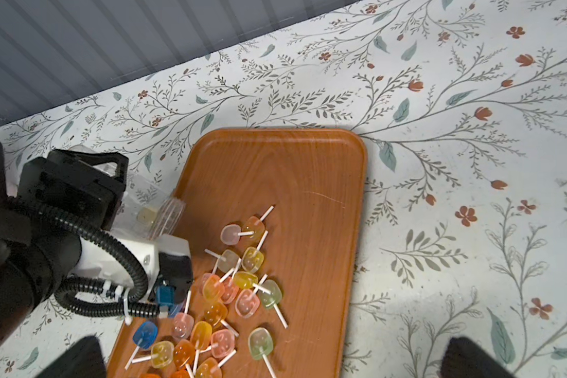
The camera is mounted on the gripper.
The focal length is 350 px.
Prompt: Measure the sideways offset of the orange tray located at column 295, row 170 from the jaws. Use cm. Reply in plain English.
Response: It's 1.6 cm to the right.

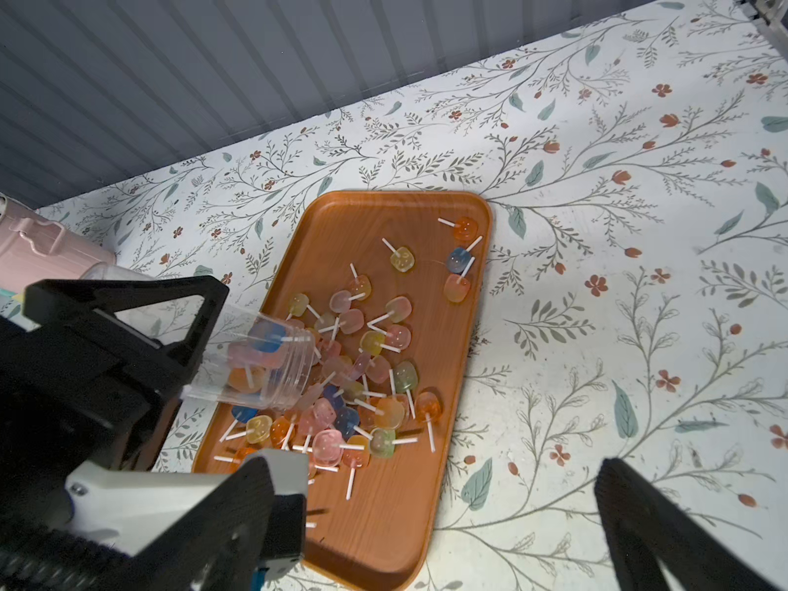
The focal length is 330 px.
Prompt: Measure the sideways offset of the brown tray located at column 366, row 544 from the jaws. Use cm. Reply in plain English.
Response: It's 5.2 cm to the left.

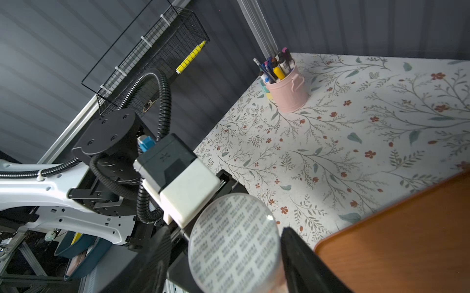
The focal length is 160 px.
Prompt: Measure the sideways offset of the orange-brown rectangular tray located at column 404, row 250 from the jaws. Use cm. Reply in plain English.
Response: It's 25.3 cm to the right.

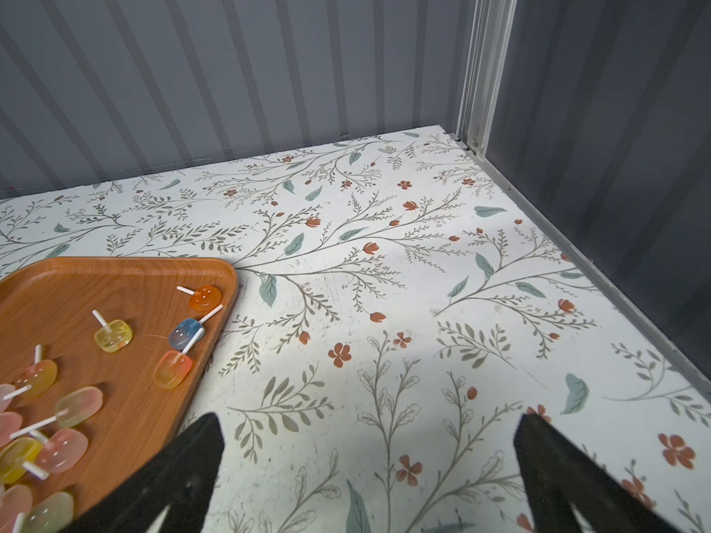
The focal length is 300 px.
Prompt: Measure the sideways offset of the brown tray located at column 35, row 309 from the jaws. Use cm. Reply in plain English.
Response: It's 28.4 cm to the left.

